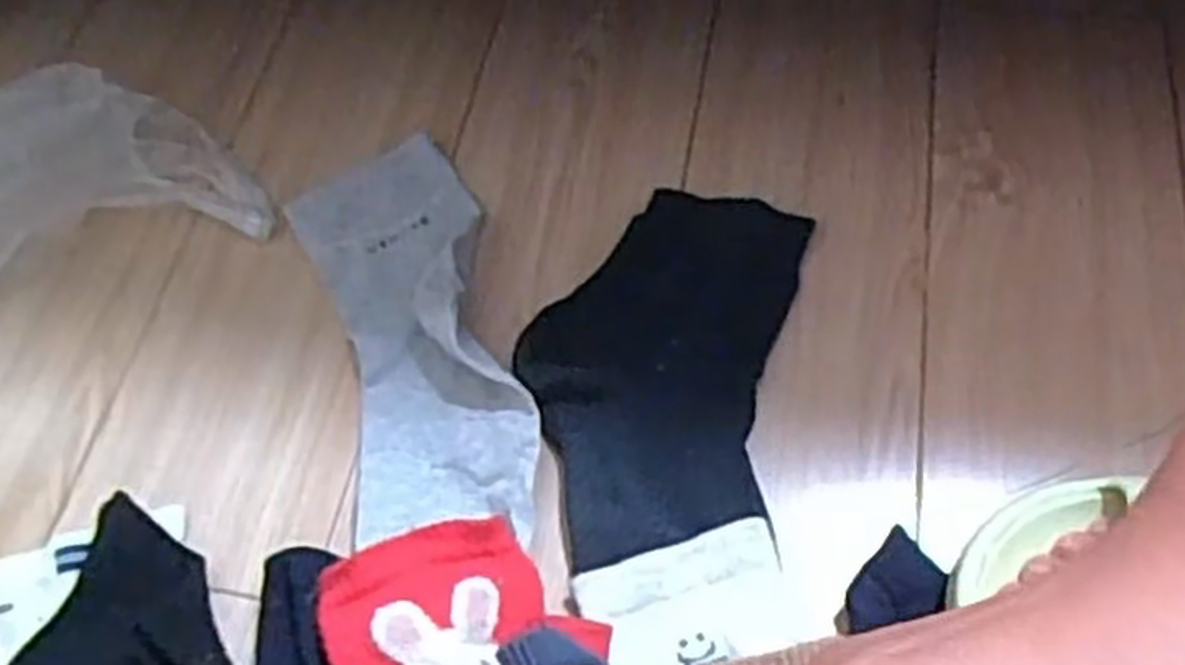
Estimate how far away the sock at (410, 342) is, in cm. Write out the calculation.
Opposite edges: (439, 148), (521, 541)
Physical span ≈ 18.6 cm
Span in pixels = √((521 − 439)² + (541 − 148)²) = 401 px
Focal length ≈ 1130 px
Distance = focal length × physical span ÷ span in pixels = 1130 × 18.6 ÷ 401 = 52.4 cm
